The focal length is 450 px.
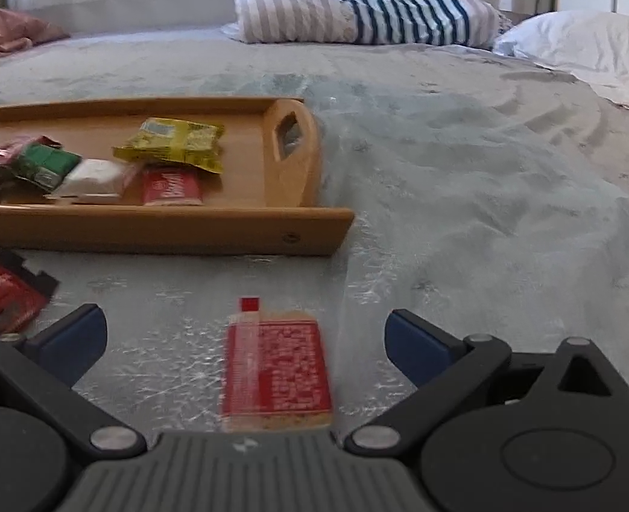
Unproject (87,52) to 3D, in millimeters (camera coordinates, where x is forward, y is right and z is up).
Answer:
(944, -566, 506)

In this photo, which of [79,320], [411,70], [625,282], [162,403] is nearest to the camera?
[79,320]

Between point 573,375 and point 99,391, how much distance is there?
14.7 cm

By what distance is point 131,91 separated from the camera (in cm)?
52.8

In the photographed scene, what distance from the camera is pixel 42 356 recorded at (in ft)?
0.29

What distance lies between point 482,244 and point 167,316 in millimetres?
174

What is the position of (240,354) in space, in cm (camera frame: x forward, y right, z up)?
(15.7, -2.6, -3.6)

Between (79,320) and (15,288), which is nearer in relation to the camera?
(79,320)

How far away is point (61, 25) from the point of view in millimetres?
1427

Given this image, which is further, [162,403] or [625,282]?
[625,282]

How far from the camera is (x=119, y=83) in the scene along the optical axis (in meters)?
0.57

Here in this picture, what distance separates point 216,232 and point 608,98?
2.952ft

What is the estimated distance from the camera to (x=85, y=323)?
109 mm

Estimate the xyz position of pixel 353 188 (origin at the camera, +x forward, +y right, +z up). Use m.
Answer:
(0.284, 0.025, 0.043)

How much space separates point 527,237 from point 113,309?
0.773ft

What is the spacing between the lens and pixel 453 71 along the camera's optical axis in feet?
2.83

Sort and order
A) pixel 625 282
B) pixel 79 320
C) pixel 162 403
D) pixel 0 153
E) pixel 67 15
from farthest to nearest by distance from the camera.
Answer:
pixel 67 15, pixel 0 153, pixel 625 282, pixel 162 403, pixel 79 320

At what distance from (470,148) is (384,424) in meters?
0.36

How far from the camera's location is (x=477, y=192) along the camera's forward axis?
30.1 cm

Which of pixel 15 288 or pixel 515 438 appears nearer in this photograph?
pixel 515 438

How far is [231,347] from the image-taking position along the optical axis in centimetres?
16.1

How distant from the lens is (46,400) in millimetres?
63

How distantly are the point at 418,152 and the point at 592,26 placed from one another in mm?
1018
